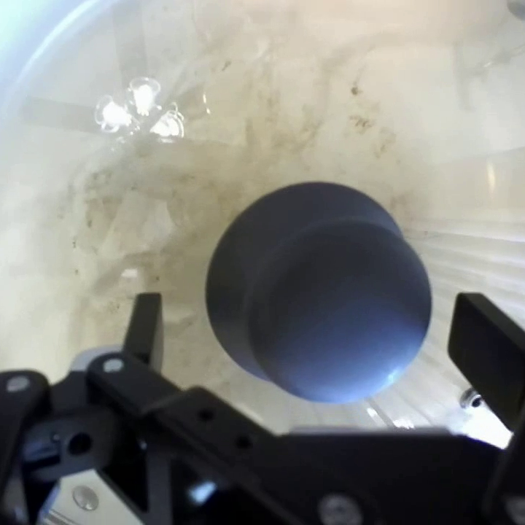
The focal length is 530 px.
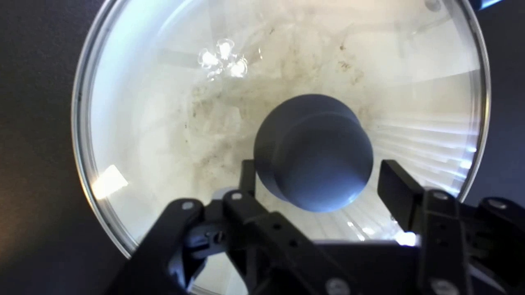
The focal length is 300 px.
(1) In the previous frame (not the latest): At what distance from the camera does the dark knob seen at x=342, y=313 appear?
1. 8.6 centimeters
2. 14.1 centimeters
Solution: 2
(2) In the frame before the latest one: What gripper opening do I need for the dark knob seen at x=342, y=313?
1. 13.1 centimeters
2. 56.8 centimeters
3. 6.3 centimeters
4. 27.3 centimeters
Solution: 3
